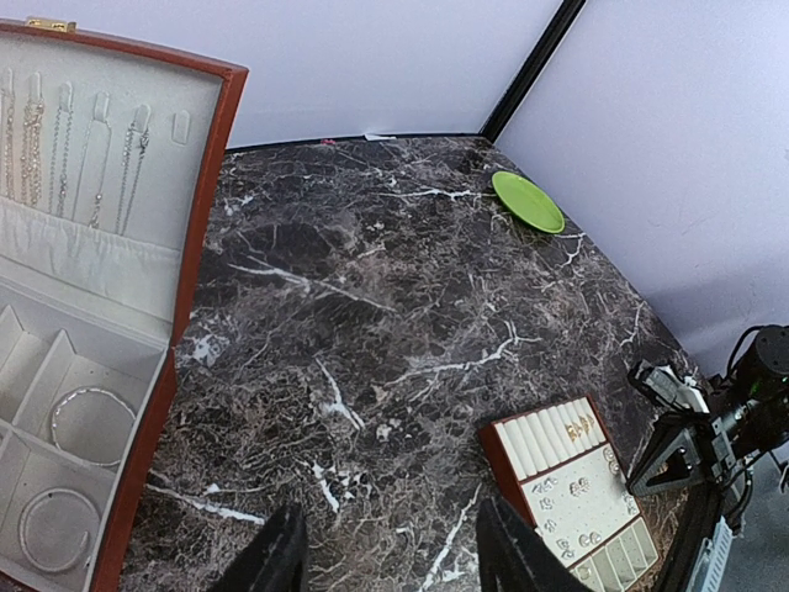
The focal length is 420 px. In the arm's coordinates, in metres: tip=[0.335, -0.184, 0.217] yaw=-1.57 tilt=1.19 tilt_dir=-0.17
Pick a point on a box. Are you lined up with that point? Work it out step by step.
Box: pixel (116, 123)
Where the gripper would land if it went straight down: (270, 573)
Error right in the picture ≈ -0.148 m
Error up in the picture ≈ 0.169 m
Picture right, in the arm's axes = (cos(yaw), sin(yaw)) = (cos(-1.57), sin(-1.57)) = (0.001, -1.000)
Picture up, in the arm's axes = (-sin(yaw), cos(yaw)) = (1.000, 0.001)
Move = error right × picture right + error up × picture up = -0.148 × (0.001, -1.000) + 0.169 × (1.000, 0.001) = (0.169, 0.148) m
New position = tip + move = (0.335, -0.184) + (0.169, 0.148) = (0.504, -0.036) m
Length of the move = √(0.169² + 0.148²) = 0.225 m
Lined up (within 0.02 m)? 0.225 ≥ 0.02, so no
